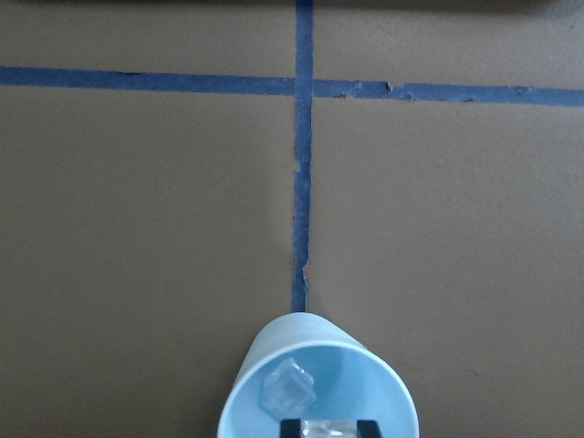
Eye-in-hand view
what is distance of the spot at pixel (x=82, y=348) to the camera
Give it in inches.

9.1 in

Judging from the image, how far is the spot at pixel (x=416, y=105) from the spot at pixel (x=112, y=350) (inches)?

8.6 in

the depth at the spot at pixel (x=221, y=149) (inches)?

9.2 in

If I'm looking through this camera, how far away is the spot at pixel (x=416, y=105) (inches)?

9.5 in

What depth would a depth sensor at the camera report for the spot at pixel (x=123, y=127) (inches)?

9.0 in

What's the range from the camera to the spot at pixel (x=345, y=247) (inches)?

9.4 in

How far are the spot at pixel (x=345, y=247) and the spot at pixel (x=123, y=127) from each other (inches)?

5.5 in

